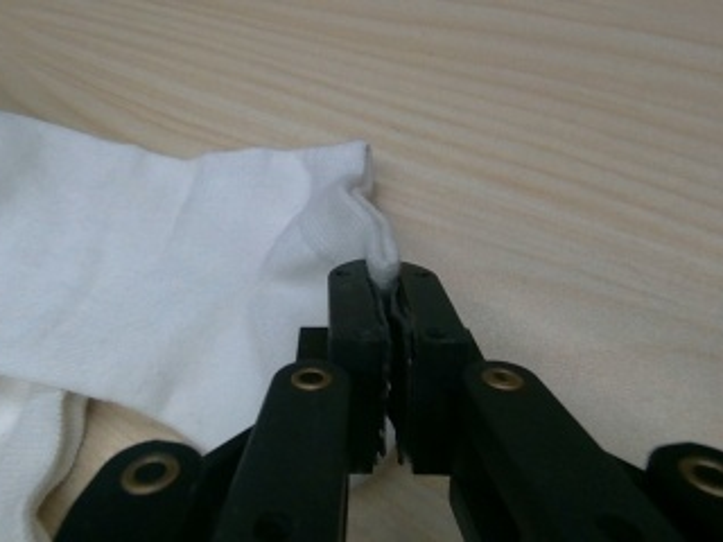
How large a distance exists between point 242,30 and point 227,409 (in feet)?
0.501

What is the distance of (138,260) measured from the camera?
0.127m

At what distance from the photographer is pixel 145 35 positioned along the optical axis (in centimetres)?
19.3

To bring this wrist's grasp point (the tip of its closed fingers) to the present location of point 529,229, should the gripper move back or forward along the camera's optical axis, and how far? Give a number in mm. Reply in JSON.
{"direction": "forward", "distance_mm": 21}

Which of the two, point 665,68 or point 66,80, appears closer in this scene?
point 665,68

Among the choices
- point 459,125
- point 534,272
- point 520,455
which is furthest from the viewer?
point 459,125

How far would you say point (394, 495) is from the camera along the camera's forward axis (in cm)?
10.7

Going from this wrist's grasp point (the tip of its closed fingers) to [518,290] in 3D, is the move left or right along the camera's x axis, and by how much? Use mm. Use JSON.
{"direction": "right", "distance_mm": 37}

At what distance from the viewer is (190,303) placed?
0.372 feet

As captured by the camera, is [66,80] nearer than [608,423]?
No

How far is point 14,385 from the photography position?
10.7cm

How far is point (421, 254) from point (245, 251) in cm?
4.7

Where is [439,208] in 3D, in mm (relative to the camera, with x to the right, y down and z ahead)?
(22, -18, 140)

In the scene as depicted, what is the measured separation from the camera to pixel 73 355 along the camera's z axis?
0.348 ft

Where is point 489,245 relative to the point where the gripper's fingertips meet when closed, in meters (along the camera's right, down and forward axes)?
(0.031, -0.013, 0.020)

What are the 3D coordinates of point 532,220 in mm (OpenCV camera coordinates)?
(46, -14, 135)

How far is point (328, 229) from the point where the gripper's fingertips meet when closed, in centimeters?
1.9

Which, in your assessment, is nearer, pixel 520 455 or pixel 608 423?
pixel 520 455

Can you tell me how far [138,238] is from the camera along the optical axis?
13.3 cm

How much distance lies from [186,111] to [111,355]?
9.9 cm

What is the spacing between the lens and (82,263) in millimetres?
128

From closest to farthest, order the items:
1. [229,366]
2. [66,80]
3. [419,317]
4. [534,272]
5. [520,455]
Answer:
[520,455] → [419,317] → [229,366] → [534,272] → [66,80]

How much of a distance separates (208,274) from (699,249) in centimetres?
12.2

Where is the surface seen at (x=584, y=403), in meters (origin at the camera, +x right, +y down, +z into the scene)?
(0.050, 0.030, 0.112)

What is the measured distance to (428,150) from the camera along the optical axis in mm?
150

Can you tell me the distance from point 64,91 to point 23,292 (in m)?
0.101
